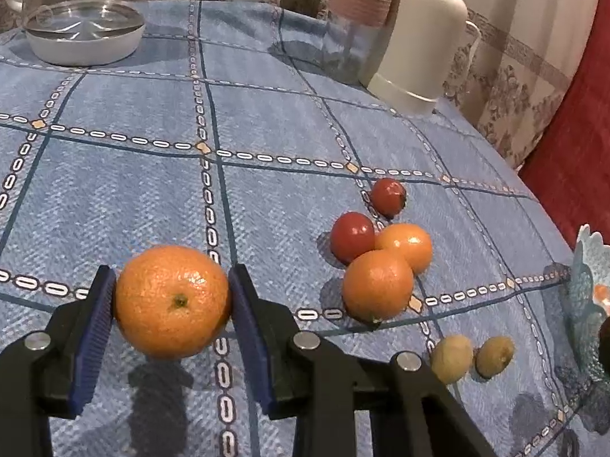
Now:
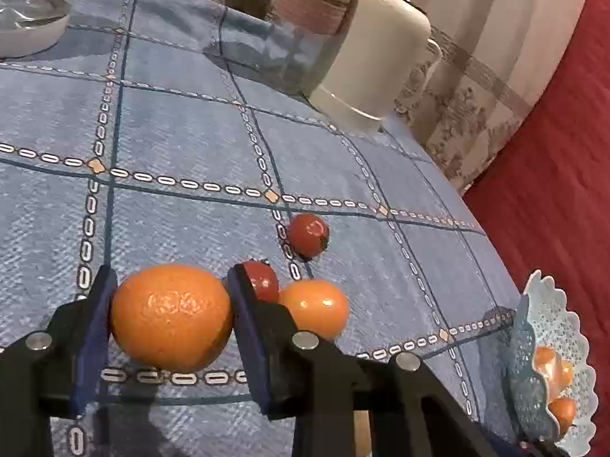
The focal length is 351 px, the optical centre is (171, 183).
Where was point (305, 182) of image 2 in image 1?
[377, 156]
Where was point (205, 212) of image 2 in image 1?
[302, 182]
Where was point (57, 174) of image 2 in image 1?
[171, 156]
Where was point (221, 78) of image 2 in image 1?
[290, 73]
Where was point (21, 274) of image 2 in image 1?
[156, 236]
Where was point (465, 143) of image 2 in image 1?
[512, 121]
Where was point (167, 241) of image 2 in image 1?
[276, 206]
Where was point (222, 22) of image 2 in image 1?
[280, 23]
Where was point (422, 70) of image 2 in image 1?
[465, 53]
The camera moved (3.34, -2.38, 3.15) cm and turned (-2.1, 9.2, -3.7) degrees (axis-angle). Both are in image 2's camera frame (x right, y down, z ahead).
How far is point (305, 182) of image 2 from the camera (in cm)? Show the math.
Match in image 1: (377, 156)
Lens distortion: too large to triangulate
Depth by eye ≈ 27.6 cm
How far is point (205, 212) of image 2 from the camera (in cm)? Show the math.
Match in image 1: (302, 182)
Lens distortion: too large to triangulate
Depth by eye ≈ 22.4 cm
